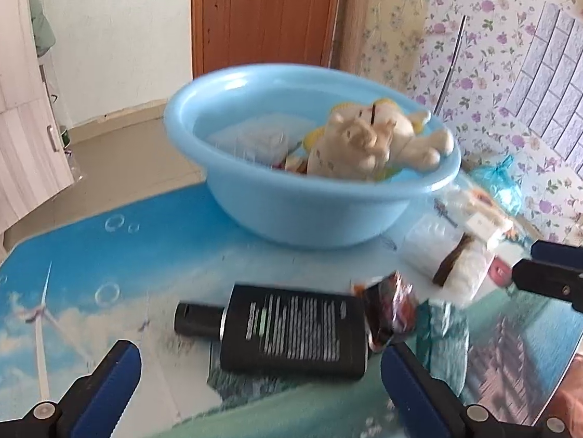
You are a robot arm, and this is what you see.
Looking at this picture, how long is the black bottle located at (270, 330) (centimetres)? 11.7 centimetres.
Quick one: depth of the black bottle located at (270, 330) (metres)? 0.185 metres.
